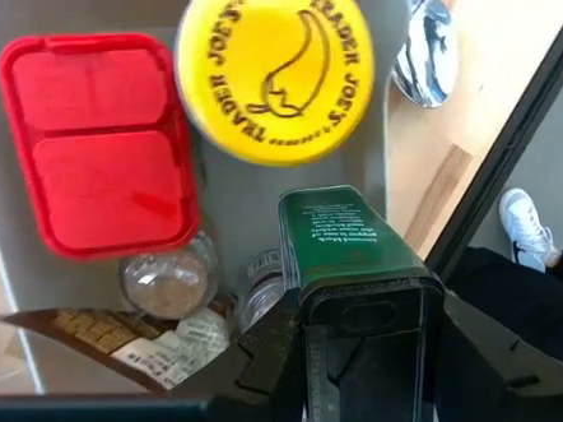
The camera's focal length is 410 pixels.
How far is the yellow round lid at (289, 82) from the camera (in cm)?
10.1
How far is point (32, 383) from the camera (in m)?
0.22
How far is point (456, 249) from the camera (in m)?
0.25
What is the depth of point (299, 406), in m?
0.09
